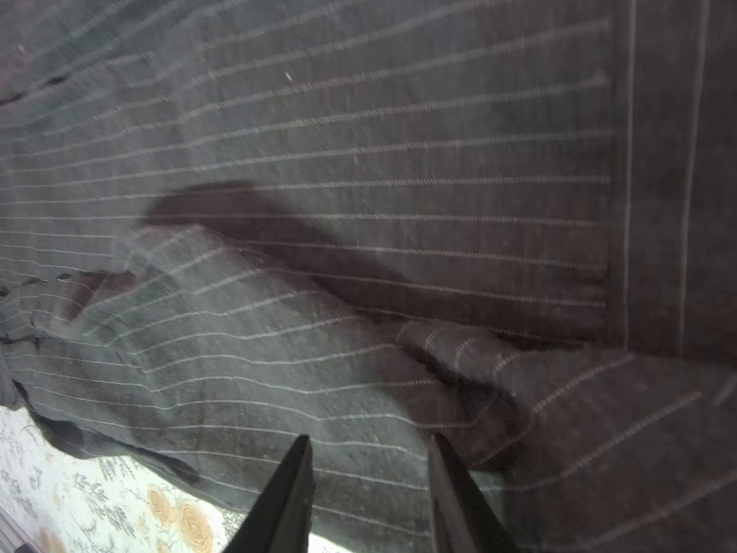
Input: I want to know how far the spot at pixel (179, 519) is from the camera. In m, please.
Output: around 0.241 m
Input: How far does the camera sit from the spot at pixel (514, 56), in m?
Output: around 0.096 m
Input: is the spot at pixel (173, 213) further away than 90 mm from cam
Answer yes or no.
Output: yes
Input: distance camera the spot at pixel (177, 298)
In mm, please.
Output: around 166 mm
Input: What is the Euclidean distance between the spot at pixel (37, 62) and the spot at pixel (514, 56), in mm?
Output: around 280 mm
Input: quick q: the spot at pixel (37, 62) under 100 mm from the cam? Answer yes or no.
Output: no
